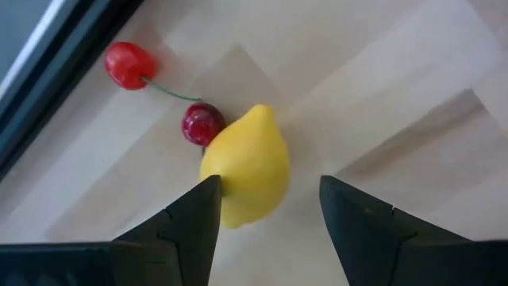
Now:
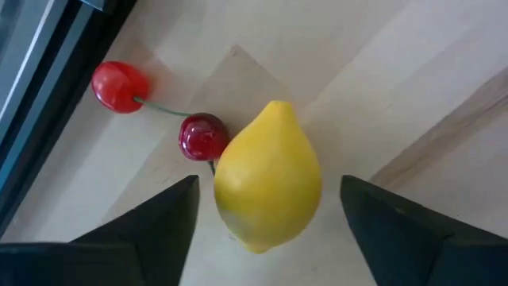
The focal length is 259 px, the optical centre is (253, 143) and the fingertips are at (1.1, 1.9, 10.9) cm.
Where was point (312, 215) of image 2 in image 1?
[280, 202]
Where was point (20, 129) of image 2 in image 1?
[30, 92]
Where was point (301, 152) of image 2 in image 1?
[276, 153]
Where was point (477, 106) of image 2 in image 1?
[432, 122]
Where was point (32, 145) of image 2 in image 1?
[41, 104]
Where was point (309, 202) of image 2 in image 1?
[279, 191]
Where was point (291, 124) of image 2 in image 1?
[270, 127]
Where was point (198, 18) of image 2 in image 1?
[207, 13]
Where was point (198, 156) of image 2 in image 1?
[197, 141]
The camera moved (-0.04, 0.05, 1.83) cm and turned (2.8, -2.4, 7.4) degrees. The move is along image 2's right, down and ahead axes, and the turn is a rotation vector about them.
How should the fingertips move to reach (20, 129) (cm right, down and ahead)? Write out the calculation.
In image 1: (30, 92)
Lens distortion: small
Without the rotation = (30, 92) rotated by (-2.8, 2.4, -7.4) degrees = (46, 134)
Shift in x = 46 - 20 = 26 px
Pixels from centre = 46 - 253 = -207 px
Depth = (focal length · move right - pixels from centre · move ahead) / shift = (259 · (-0.04) - (-207) · 1.83) / 26 = (-10.36 - (-378.81)) / 26 = 368.45 / 26 = 14.2 cm
Right of the camera ≈ -13.0 cm
Down from the camera ≈ -0.8 cm
From the fingertips = (right, down, depth) - fingertips = (-13.0, -0.8, 14.2) - (1.1, 1.9, 10.9) = (-14.1, -2.7, 3.3) cm
If I closed now, would that point be between the fingertips? no
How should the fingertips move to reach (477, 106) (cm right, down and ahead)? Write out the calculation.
In image 1: (432, 122)
Lens distortion: small
Without the rotation = (432, 122) rotated by (-2.8, 2.4, -7.4) degrees = (444, 110)
Shift in x = 444 - 477 = -33 px
Pixels from centre = 444 - 253 = 191 px
Depth = (focal length · move right - pixels from centre · move ahead) / shift = (259 · (-0.04) - 191 · 1.83) / (-33) = (-10.36 - 349.53) / (-33) = -359.89 / (-33) = 10.9 cm
Right of the camera ≈ 9.6 cm
Down from the camera ≈ -1.6 cm
From the fingertips = (right, down, depth) - fingertips = (9.6, -1.6, 10.9) - (1.1, 1.9, 10.9) = (8.5, -3.5, 0.0) cm
If I closed now, would that point be between the fingertips? no
